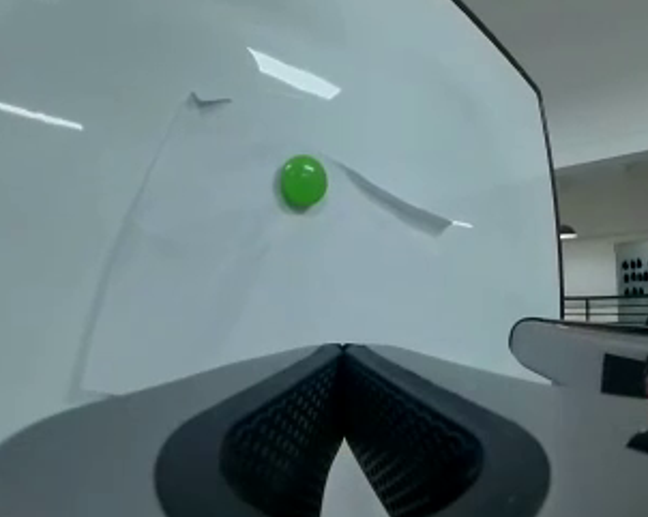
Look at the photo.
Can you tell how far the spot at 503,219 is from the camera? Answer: 35.2 centimetres
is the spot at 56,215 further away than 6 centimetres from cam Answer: Yep
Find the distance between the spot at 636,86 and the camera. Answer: 158.2 centimetres
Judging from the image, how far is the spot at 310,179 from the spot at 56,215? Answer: 12.8 centimetres
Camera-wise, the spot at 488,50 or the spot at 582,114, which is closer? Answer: The spot at 488,50
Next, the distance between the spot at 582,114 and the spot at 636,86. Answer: 49.6 centimetres
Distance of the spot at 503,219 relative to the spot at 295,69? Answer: 30.0 centimetres
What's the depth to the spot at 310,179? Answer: 18.3 centimetres
